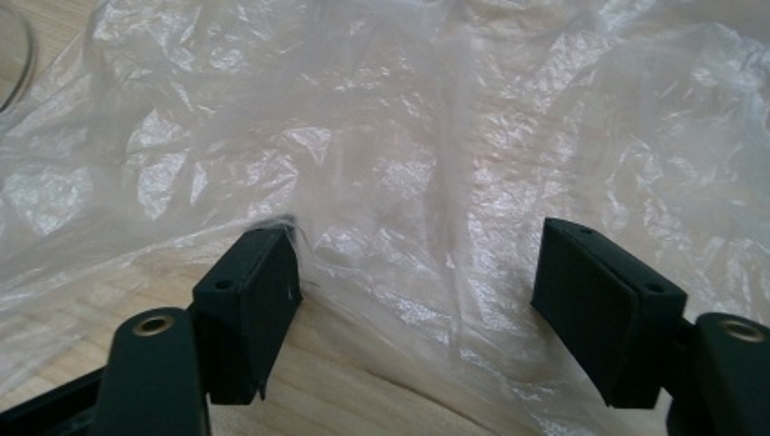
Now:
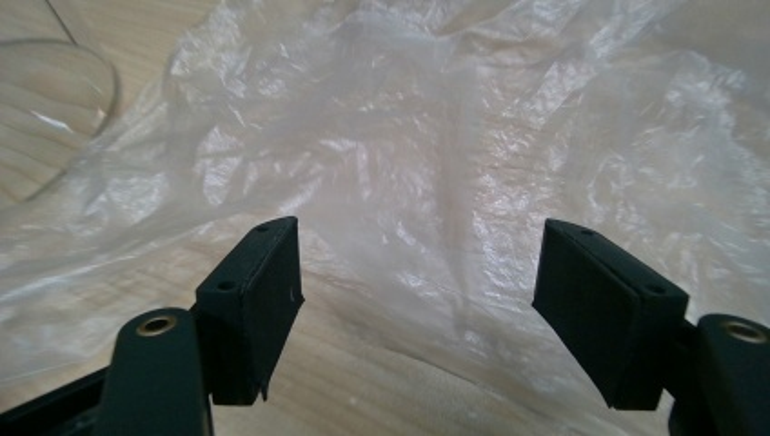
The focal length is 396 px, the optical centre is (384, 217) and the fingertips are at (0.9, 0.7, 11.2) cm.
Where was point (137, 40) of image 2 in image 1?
out of view
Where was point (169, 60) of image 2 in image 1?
[92, 20]
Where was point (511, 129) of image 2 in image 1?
[511, 113]
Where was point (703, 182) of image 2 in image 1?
[744, 175]
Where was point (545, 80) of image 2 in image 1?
[551, 55]
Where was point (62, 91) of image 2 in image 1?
out of view
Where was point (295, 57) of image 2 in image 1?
[256, 21]
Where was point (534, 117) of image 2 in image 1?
[538, 98]
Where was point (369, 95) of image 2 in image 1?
[347, 70]
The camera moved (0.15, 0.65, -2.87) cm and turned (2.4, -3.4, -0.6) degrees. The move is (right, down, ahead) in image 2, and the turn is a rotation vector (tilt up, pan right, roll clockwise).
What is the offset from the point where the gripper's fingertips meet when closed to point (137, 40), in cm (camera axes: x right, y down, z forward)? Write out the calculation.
In image 1: out of view, so can't triangulate
Depth ≈ 21.6 cm
Right of the camera = (x − centre x) × depth ÷ focal length = (137 − 384) × 21.6 ÷ 396 = -13.5 cm
Down from the camera = (y − centre y) × depth ÷ focal length = (40 − 217) × 21.6 ÷ 396 = -9.7 cm
From the fingertips = (right, down, depth) − fingertips = (-13.5, -9.7, 21.6) − (0.9, 0.7, 11.2) = (-14.4, -10.4, 10.4) cm
Between the fingers? no
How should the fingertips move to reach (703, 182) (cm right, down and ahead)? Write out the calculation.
In image 1: (744, 175)
Lens distortion: small
Without the rotation = (744, 175) rotated by (-2.4, 3.4, 0.6) degrees = (788, 194)
Parallax in x = 788 − 703 = 85 px
Pixels from centre = 788 − 384 = 404 px
Depth = (focal length × move right − pixels from centre × move ahead) ÷ parallax = (396 × 0.15 − 404 × (-2.87)) ÷ 85 = (59.4 − (-1159.48)) ÷ 85 = 1218.88 ÷ 85 = 14.3 cm
Right of the camera = (x − centre x) × depth ÷ focal length = (703 − 384) × 14.3 ÷ 396 = 11.5 cm
Down from the camera = (y − centre y) × depth ÷ focal length = (182 − 217) × 14.3 ÷ 396 = -1.3 cm
From the fingertips = (right, down, depth) − fingertips = (11.5, -1.3, 14.3) − (0.9, 0.7, 11.2) = (10.6, -2.0, 3.1) cm
Between the fingers? no
